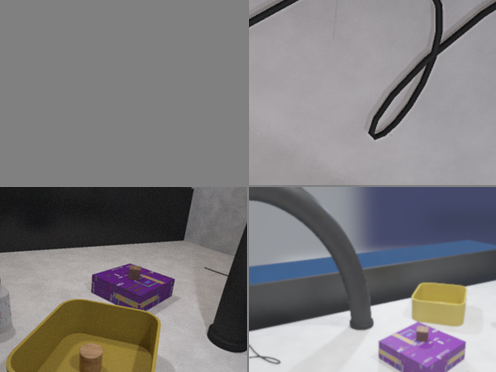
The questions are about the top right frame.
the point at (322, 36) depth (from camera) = 29.1 centimetres.
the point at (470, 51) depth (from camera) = 30.9 centimetres.
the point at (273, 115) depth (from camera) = 31.1 centimetres.
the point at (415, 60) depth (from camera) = 30.6 centimetres.
